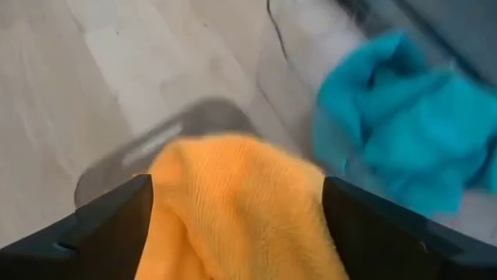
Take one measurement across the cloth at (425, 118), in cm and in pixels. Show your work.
Actual size ≈ 11.2 cm
Edge pixels: (380, 188), (456, 72)
Apparent size = √((456 - 380)² + (188 - 72)²) = 139 px
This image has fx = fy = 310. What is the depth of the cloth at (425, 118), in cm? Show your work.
Distance from the camera = focal length × actual size / apparent size = 310 × 11.2 / 139 = 25.0 cm
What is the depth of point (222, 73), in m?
0.341
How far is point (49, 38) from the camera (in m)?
0.345
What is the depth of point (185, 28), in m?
0.359
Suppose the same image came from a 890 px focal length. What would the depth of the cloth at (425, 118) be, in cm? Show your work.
Distance from the camera = focal length × actual size / apparent size = 890 × 11.2 / 139 = 71.7 cm
